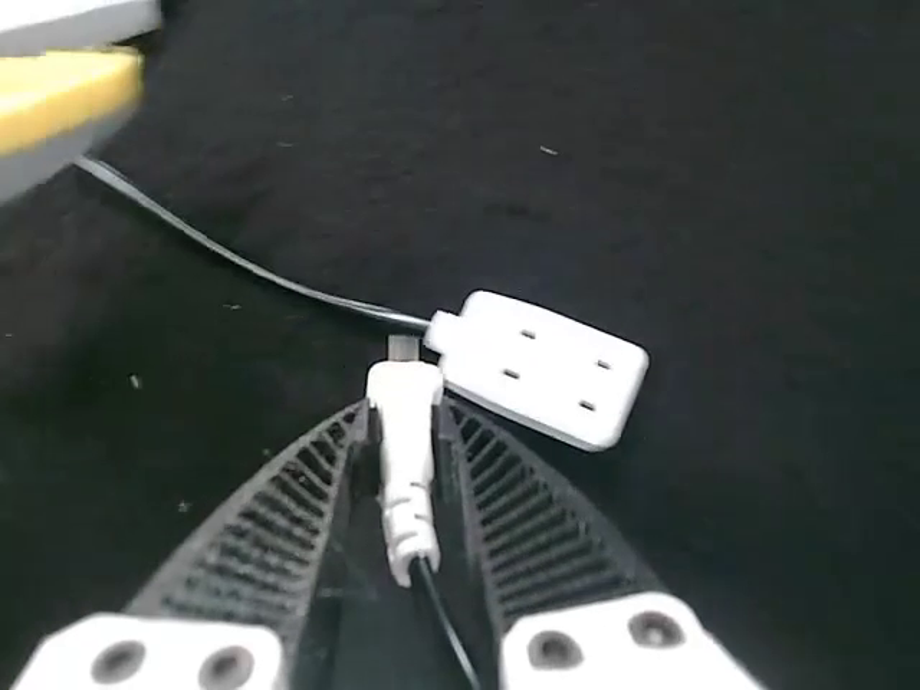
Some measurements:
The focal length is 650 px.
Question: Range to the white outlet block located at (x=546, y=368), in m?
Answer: 0.171 m.

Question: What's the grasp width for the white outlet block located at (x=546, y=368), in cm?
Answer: 3.1 cm.

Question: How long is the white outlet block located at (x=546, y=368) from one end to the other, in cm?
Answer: 5.8 cm.

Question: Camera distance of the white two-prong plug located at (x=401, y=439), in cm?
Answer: 12.1 cm.

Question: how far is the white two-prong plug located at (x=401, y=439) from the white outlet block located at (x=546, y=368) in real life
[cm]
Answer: 6.1 cm.

